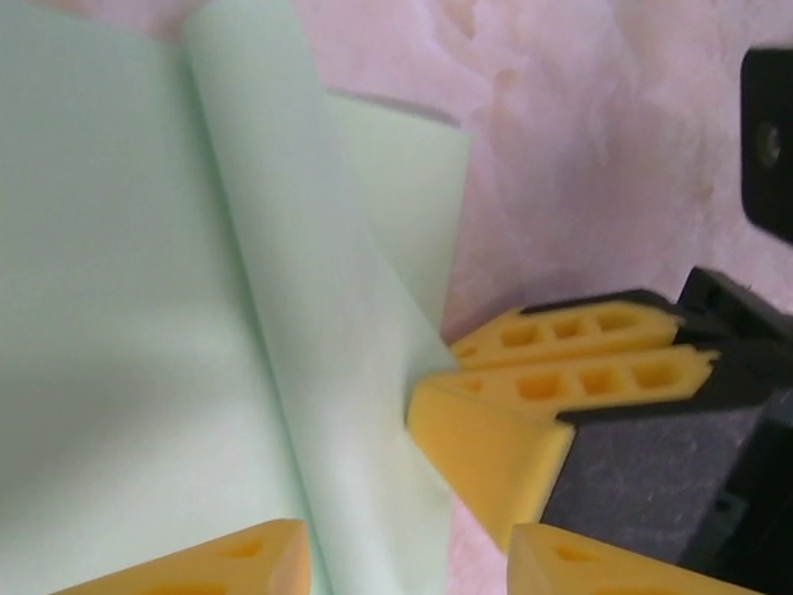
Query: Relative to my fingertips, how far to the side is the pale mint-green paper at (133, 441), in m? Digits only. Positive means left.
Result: +0.049
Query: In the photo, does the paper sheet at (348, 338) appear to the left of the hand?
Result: Yes
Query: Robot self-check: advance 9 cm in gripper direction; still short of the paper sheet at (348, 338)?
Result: No
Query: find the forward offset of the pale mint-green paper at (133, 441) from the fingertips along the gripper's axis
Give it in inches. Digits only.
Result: 0.6
